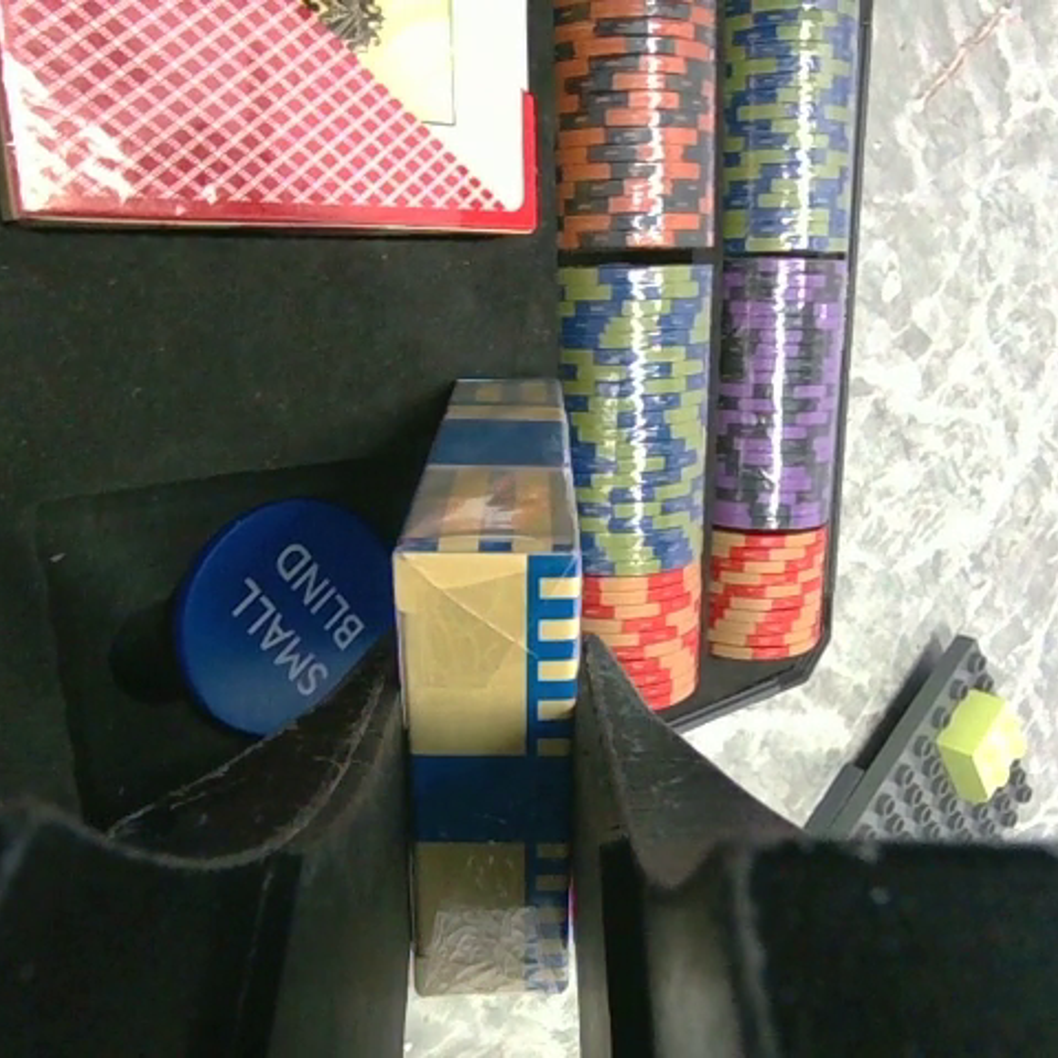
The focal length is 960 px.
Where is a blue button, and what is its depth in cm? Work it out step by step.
Location: (281, 613)
Endpoints: (194, 696), (361, 521)
Apparent span = sqrt((361 - 194)^2 + (696 - 521)^2) = 242 px
Physical span: about 4.7 cm
Depth = focal length * physical span / apparent span = 960 * 4.7 / 242 = 18.6 cm
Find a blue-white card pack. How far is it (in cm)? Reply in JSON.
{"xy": [490, 596], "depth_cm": 11.1}
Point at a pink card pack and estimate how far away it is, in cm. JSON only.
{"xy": [263, 111], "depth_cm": 14.6}
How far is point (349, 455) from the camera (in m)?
0.176
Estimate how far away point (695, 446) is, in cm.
21.0
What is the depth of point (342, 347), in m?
0.171
